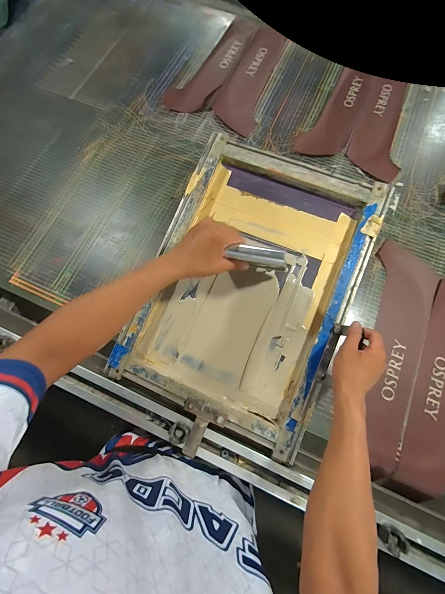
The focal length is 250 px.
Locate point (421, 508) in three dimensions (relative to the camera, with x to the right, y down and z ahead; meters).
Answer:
(0.366, 0.388, 0.463)

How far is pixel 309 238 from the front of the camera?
0.525 meters

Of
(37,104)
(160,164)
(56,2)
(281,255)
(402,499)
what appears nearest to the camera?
(281,255)

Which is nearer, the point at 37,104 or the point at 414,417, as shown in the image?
the point at 414,417

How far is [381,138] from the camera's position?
689 millimetres

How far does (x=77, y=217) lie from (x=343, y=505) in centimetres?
75.6

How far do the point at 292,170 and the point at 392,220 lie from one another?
0.967 feet

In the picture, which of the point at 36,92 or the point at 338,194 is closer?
the point at 338,194

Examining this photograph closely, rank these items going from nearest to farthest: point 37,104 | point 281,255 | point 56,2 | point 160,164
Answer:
point 281,255, point 160,164, point 37,104, point 56,2

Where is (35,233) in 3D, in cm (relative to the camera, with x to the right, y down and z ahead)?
(-44.5, -15.0, 59.9)

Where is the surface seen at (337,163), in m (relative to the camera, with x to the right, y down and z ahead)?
(0.307, -0.355, 0.671)

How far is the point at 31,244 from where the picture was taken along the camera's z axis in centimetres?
59.5

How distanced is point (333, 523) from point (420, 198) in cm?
71.6

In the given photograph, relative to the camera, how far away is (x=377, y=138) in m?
0.688

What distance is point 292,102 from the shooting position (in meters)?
0.741

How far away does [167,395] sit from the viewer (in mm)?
488

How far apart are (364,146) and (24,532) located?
92.0cm

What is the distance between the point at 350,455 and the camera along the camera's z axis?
34.1cm

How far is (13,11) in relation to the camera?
0.912 meters

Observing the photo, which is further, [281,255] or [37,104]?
[37,104]

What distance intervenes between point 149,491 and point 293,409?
265 mm

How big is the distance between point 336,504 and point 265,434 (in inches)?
6.19

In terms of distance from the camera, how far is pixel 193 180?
0.545 meters
